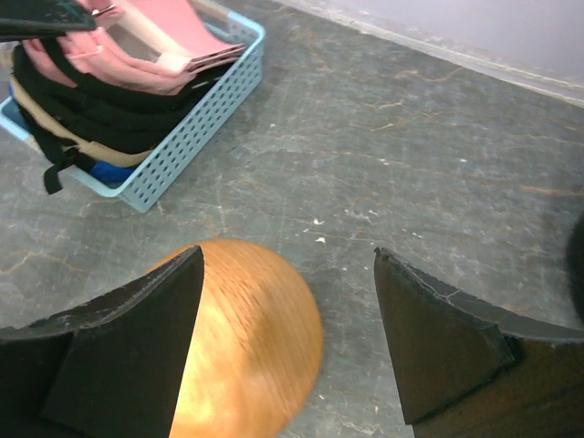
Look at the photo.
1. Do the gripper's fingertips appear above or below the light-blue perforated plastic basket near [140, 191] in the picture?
Below
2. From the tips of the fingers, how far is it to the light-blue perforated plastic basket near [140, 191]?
Approx. 33.9 cm
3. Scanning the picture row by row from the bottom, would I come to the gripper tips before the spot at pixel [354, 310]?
No
